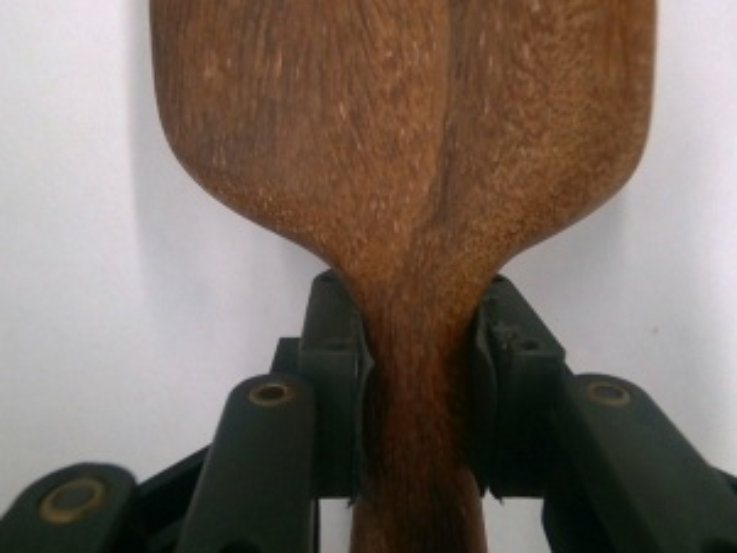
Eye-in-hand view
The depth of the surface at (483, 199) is 8.2 cm.
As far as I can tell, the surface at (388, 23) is 7.9 cm from the camera.
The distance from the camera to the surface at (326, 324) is 8.0 cm.
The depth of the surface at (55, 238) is 12.3 cm.
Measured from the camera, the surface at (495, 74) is 7.9 cm away.
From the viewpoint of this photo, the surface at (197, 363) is 12.6 cm away.
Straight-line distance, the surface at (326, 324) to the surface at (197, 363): 5.9 cm.
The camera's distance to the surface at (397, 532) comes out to 7.9 cm.
